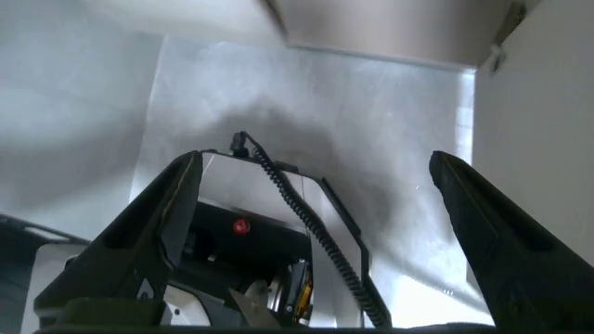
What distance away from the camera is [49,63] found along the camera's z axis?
0.63 metres

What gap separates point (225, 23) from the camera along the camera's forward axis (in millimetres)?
596

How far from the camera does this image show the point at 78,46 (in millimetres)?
672

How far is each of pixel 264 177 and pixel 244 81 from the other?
15.00 inches

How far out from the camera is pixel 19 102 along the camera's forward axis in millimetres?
598

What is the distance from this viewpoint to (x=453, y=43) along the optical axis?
56.0 cm

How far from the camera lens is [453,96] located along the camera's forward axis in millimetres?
683

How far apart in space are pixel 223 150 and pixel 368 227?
17.18 inches

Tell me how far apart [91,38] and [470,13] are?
0.80 meters

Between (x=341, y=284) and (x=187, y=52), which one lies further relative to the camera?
(x=187, y=52)

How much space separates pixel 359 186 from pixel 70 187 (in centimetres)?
71.5

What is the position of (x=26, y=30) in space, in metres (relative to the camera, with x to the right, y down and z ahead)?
(-0.517, -0.261, 0.577)

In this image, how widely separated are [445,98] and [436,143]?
0.10 meters

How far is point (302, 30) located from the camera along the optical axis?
63.4 cm

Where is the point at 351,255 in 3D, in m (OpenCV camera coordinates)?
(0.092, 0.149, 0.503)

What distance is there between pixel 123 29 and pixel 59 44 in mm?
166

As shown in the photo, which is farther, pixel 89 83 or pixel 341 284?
pixel 89 83

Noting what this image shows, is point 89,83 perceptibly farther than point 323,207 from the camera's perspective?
Yes

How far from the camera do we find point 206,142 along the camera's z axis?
85.3 cm

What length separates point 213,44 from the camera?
846mm

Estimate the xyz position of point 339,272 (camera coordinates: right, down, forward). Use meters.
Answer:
(0.070, 0.172, 0.487)
